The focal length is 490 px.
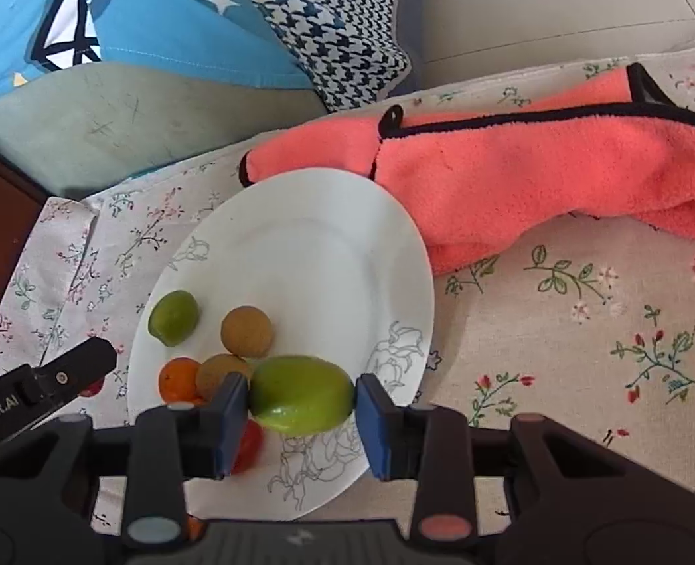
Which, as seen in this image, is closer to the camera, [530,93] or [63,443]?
[63,443]

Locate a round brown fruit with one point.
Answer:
(246, 332)

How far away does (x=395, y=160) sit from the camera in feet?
0.835

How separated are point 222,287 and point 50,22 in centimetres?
23.7

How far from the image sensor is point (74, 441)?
0.073 m

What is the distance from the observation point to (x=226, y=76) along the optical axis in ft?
1.078

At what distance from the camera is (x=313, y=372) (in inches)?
5.42

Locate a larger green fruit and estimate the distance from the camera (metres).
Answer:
(303,395), 0.133 metres

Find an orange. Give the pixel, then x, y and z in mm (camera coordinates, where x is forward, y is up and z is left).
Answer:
(181, 378), at (257, -53, 90)

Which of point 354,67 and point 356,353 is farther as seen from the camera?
point 354,67

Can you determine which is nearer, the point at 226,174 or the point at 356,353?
the point at 356,353

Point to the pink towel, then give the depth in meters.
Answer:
(605, 174), 0.187 meters

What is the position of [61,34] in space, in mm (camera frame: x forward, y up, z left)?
(285, 184, 207)

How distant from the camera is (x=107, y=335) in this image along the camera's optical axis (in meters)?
0.350

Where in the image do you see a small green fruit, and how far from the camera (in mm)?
[173, 317], 286 mm

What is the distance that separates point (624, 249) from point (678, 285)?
1.27 inches

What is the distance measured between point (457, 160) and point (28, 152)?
429 mm

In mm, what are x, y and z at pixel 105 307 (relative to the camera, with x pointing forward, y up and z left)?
(369, -21, 197)

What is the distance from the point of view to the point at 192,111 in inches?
14.31

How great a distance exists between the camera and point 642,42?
623mm

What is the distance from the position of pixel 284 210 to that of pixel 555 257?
16.0cm

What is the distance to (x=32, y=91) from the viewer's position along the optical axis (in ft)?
1.119
